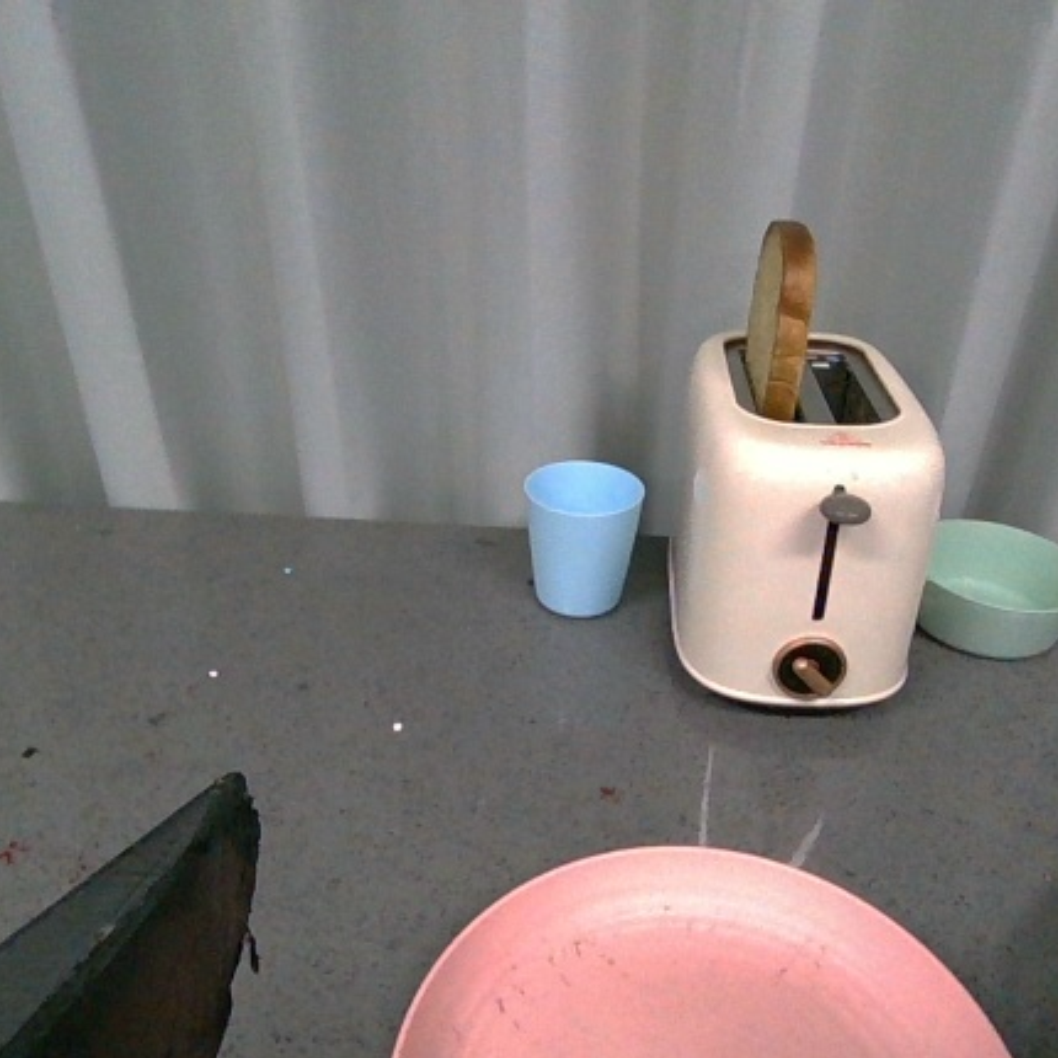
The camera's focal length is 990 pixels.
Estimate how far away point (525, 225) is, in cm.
63.6
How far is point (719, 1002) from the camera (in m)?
0.406
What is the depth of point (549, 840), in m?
0.484
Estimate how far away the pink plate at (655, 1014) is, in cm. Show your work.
Real span ≈ 21.9 cm
Edge pixels: (407, 1013), (982, 1013)
Span in the image = 982 - 407 = 575 px
Distance from the camera = focal length * real span / span in the image = 990 * 21.9 / 575 = 37.7 cm
